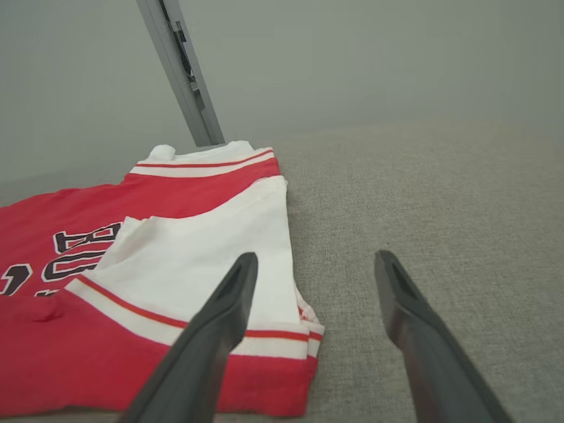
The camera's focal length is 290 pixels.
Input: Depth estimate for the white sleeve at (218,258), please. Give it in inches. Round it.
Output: It's about 7 inches away.
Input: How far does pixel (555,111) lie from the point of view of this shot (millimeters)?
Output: Maybe 562 millimeters.
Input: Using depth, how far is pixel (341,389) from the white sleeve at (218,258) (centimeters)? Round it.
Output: That's roughly 10 centimeters.
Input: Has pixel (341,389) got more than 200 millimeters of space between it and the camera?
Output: Nope
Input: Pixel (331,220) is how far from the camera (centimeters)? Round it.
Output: Estimated at 22 centimeters.
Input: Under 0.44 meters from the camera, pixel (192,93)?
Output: Nope
